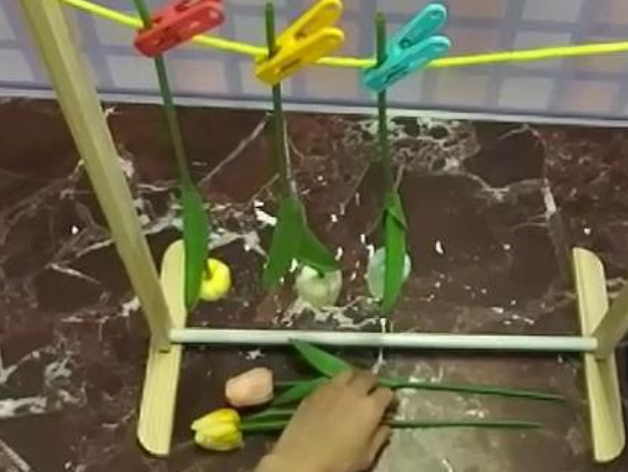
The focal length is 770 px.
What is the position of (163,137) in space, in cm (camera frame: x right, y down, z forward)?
(-17.4, -11.3, 90.8)

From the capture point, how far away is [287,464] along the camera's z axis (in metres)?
0.584

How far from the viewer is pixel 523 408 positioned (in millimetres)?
728

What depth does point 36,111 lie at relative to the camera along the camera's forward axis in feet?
3.060

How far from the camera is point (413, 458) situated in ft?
2.308

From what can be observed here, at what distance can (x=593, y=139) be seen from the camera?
2.925 feet

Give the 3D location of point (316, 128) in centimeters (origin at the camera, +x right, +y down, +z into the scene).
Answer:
(0.4, -12.5, 90.6)

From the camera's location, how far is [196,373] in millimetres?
750

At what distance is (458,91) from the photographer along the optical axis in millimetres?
919

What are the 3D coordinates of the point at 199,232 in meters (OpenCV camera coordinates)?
(-0.123, -0.003, 0.841)

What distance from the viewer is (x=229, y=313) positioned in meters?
0.789

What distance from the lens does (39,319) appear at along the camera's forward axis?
0.786 m
